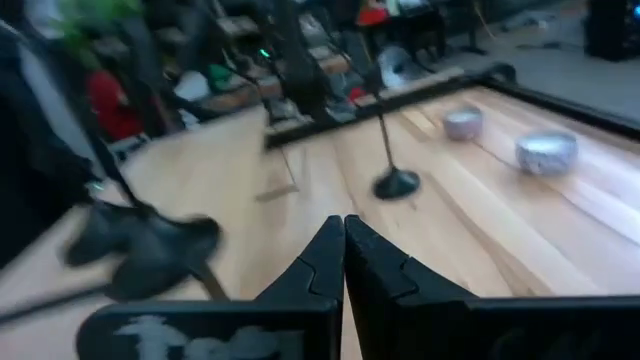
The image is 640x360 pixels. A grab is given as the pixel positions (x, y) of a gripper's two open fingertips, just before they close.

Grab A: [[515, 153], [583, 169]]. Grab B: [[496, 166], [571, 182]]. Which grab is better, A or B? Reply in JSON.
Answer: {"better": "A", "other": "slips"}

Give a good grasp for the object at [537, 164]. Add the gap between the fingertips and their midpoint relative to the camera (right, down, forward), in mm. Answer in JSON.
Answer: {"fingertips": [[507, 160], [588, 160]], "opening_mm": 83, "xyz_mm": [282, -23, 400]}

